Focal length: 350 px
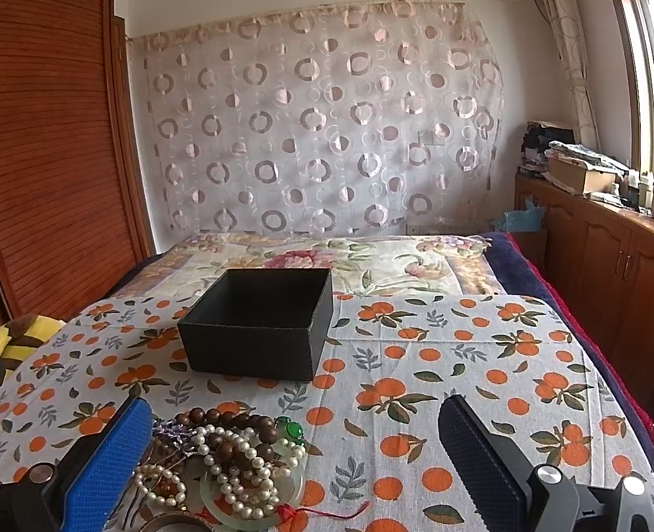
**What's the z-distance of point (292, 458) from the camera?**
8 in.

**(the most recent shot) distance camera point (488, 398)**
10 in.

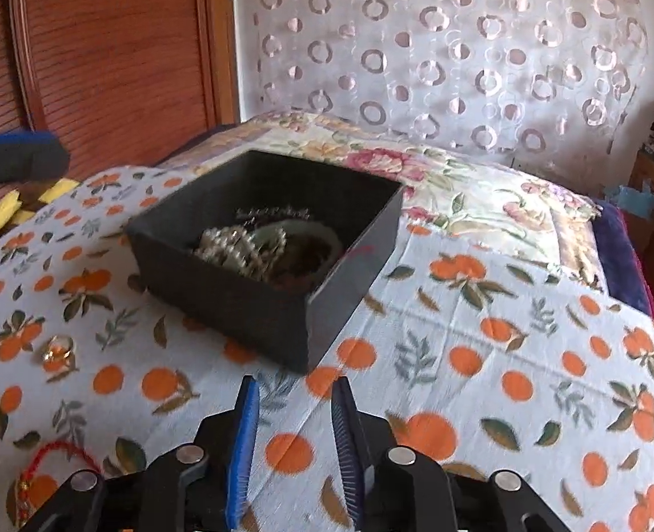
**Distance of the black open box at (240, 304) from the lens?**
6 in.

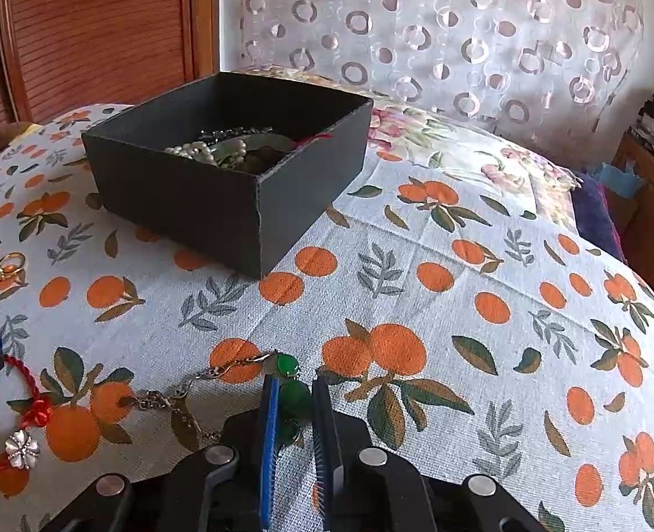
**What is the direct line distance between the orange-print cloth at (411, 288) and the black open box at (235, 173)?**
4 in.

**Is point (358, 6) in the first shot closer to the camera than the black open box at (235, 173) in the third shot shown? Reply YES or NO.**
NO.

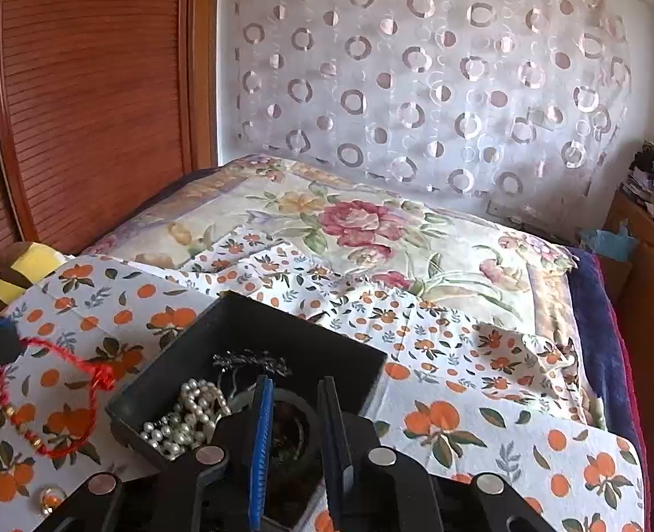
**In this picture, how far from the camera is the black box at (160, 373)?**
8 in.

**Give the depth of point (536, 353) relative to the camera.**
24 in.

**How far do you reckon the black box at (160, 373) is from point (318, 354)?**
4 in.

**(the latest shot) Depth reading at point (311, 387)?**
9 in.

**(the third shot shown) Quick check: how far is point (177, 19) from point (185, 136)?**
45 in.

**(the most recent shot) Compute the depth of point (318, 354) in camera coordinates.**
9 in.

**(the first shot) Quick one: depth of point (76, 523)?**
2 in.

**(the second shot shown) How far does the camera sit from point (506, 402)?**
6 in.

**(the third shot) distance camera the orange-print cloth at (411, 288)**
7 in.

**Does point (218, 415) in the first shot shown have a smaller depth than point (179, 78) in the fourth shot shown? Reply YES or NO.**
YES.

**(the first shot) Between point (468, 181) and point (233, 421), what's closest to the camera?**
Point (233, 421).

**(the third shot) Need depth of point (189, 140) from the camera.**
9 in.

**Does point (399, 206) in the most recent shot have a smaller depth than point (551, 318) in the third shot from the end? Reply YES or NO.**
NO.

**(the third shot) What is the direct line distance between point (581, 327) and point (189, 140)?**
11 in.

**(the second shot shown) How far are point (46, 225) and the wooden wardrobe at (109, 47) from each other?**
31 in.

